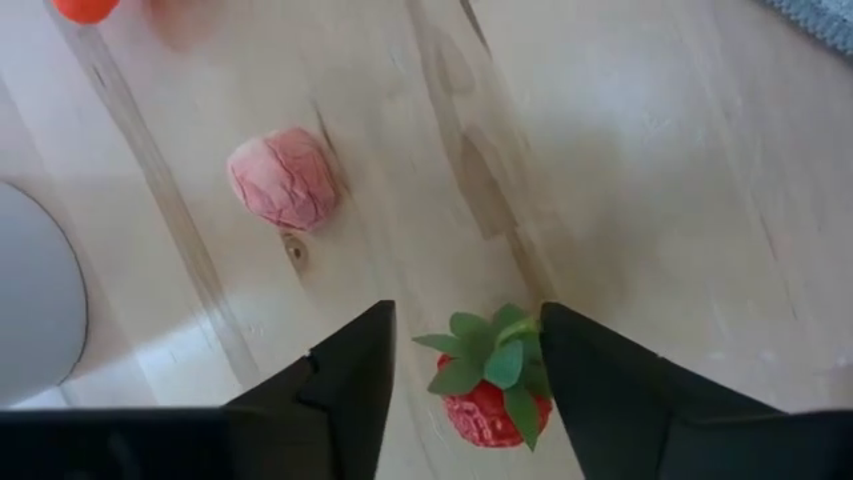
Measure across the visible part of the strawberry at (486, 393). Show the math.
Actual size: about 3.5 cm
Opposite edges: (473, 315), (496, 446)
Size in the image = sqrt((496 - 473)^2 + (446 - 315)^2) = 133 px
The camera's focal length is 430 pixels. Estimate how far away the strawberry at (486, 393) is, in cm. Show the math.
Distance from the camera = focal length * actual size / size in the image = 430 * 3.5 / 133 = 11.3 cm
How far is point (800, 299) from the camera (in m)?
0.110
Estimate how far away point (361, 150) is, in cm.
13.6
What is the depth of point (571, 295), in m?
0.125
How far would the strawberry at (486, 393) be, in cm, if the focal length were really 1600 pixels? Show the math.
Distance from the camera = focal length * actual size / size in the image = 1600 * 3.5 / 133 = 42.1 cm
